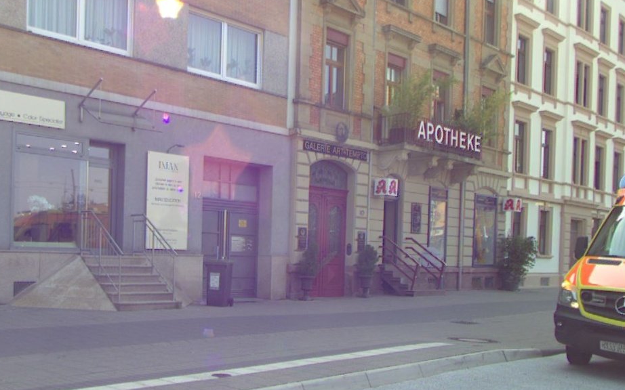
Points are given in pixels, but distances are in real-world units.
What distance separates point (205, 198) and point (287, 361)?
10567 millimetres

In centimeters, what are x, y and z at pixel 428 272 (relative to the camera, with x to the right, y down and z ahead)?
(392, 261, 2433)

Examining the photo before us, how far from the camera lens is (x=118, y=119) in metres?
14.9

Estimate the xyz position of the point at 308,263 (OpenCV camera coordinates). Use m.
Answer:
(-0.13, 1.82, 18.84)

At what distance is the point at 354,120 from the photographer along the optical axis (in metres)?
21.1

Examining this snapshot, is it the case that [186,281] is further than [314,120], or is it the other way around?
[314,120]

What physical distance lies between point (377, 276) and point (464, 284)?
17.0 ft

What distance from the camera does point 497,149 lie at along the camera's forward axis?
28.1 metres

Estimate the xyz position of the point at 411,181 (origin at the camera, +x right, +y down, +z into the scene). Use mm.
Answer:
(3227, -389, 23660)

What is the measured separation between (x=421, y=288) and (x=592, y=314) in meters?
12.6

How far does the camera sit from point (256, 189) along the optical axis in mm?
18903

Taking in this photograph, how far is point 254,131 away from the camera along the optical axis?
1815cm

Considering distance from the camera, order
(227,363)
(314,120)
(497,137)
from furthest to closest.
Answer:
(497,137), (314,120), (227,363)

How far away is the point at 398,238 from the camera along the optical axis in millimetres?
23333

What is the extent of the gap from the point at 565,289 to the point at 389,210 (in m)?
14.6

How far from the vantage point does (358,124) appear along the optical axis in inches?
838

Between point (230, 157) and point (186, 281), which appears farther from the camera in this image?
point (230, 157)

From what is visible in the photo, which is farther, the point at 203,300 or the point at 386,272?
the point at 386,272

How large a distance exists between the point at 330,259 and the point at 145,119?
641 centimetres

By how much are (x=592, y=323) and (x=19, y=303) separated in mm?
9734

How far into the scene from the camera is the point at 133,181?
15.0 meters

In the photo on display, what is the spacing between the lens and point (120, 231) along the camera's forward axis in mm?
14834

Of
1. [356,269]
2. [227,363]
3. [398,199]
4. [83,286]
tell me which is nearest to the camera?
[227,363]
